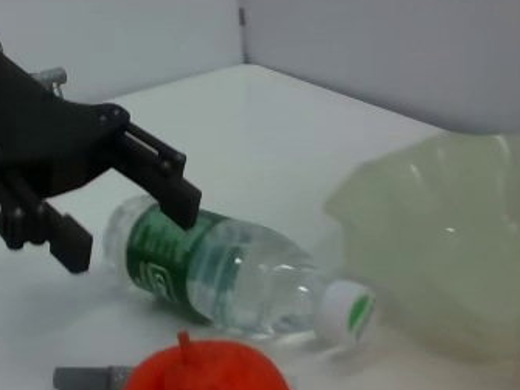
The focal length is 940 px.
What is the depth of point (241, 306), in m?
0.51
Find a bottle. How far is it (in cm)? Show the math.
Position in the image: (233, 271)
Edges: (223, 327), (253, 224)
Span in pixels = sqrt((253 - 223)**2 + (327 - 224)**2) = 107 px
Real span ~ 6.0 cm
Distance from the camera = focal length * real span / span in pixels = 940 * 6.0 / 107 = 52.7 cm
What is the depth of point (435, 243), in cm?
57.4
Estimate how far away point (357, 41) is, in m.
0.86
